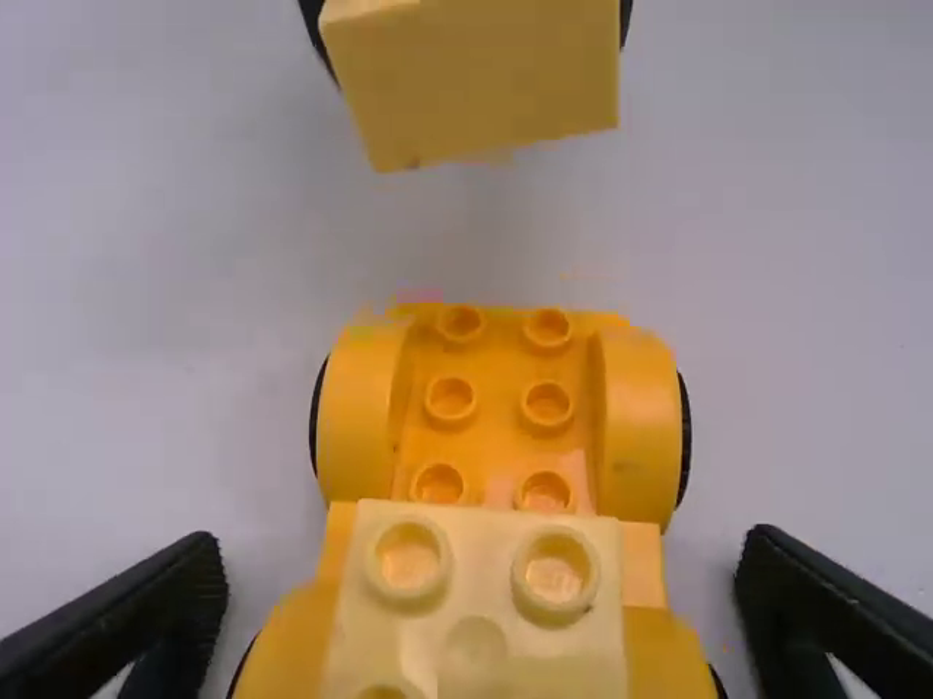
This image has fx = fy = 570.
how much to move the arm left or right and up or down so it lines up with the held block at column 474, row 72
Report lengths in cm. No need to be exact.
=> left by 0 cm and up by 7 cm
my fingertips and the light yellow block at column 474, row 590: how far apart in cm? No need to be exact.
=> 3 cm
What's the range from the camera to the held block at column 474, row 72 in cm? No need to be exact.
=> 7 cm
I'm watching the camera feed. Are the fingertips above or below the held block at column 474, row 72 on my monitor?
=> below
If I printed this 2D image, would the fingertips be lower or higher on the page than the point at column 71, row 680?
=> higher
